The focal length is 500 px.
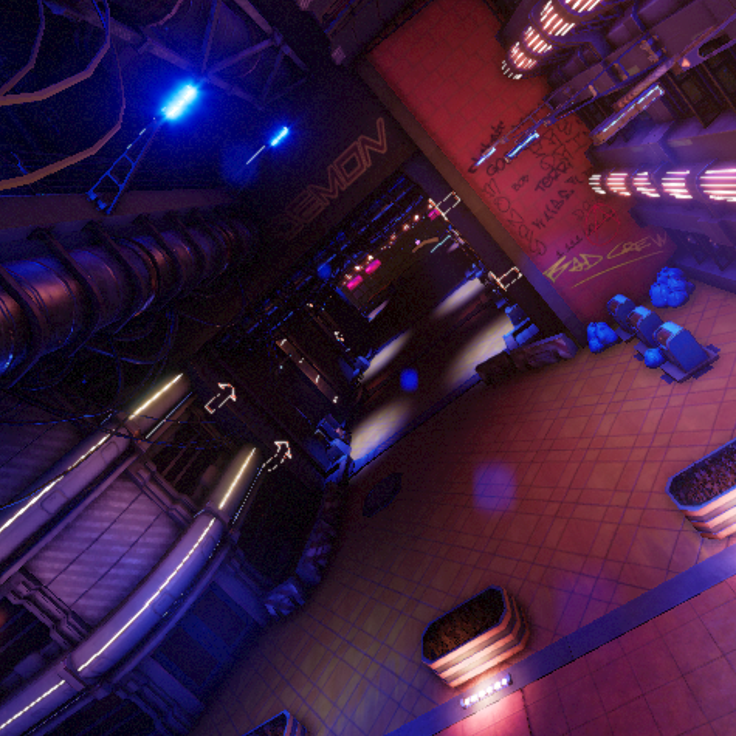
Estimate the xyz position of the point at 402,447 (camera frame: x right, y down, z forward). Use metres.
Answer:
(1.51, 3.43, 22.75)

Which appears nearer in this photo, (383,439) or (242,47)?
(242,47)

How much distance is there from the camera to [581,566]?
11.2 meters

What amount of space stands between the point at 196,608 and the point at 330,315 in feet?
100

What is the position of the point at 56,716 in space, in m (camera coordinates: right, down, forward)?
(-10.22, 11.29, 17.37)

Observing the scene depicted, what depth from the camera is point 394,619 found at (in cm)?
1436

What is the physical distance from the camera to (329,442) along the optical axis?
26.8 metres

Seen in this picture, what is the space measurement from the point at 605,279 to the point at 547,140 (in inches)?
204

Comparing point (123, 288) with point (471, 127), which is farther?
point (471, 127)

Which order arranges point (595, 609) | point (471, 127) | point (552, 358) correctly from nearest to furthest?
point (595, 609), point (471, 127), point (552, 358)

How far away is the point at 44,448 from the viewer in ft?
53.5

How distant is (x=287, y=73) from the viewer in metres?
16.8

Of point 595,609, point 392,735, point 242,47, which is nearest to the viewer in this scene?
point 595,609

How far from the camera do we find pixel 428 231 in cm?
6761

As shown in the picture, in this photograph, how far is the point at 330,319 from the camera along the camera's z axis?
1647 inches

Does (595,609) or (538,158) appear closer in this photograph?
(595,609)

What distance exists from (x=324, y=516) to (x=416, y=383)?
975cm

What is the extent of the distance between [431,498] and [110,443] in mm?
10993

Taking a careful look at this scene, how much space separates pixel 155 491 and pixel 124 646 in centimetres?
461

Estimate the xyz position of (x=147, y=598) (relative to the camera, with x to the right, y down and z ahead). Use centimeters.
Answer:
(-690, 712, 1625)

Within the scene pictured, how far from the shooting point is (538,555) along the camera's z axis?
40.5ft

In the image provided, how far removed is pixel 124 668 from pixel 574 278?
19.4 m

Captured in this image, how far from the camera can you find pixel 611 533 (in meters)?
11.3
